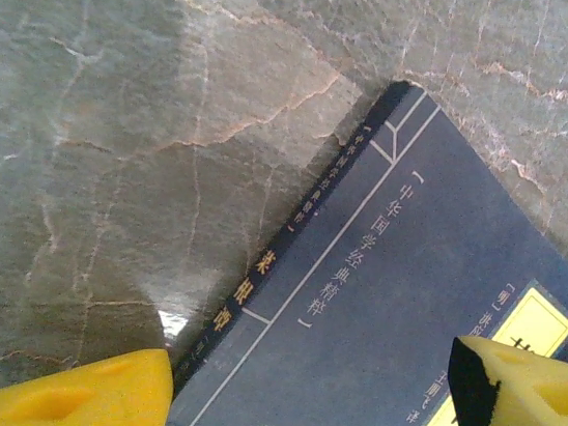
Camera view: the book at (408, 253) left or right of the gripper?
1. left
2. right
2.
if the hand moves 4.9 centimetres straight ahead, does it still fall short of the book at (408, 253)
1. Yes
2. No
2.
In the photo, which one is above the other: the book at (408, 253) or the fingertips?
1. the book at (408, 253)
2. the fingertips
1.
